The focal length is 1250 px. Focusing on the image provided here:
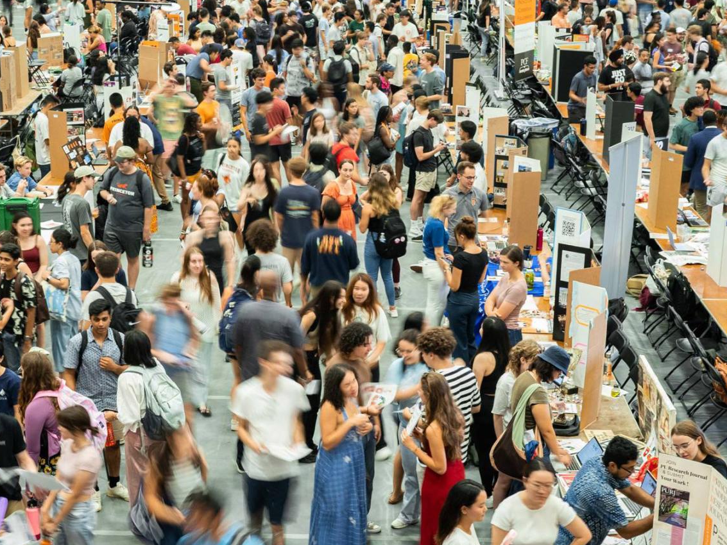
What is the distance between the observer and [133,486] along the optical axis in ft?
23.1

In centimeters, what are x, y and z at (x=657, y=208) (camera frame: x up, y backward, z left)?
(60, -1185, -275)

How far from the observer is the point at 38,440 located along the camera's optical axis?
22.6ft

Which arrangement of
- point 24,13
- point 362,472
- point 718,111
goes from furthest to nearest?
point 24,13 → point 718,111 → point 362,472

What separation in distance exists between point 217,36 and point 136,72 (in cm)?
434

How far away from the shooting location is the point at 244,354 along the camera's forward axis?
7.91 metres

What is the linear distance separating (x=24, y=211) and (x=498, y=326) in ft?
14.2

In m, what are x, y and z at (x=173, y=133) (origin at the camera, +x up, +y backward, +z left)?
(1.50, -13.32, 2.03)

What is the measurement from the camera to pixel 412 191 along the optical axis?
14.6m

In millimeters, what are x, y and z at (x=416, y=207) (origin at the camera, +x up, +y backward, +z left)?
(680, -13094, -548)

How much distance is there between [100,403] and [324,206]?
7.43 ft

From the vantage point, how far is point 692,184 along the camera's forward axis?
42.6ft

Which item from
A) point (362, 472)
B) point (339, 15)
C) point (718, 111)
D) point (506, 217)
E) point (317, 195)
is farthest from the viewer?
point (339, 15)

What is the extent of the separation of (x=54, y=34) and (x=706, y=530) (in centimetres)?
1493

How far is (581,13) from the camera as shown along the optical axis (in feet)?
77.9

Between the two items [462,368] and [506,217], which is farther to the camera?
[506,217]

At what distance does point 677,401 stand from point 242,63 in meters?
8.45

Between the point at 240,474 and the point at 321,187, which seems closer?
the point at 240,474

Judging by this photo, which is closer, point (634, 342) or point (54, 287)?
point (54, 287)

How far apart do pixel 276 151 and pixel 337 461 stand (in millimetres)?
6853

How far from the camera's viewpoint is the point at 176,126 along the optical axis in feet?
43.5

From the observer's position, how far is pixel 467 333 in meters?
9.23

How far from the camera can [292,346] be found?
25.8 feet
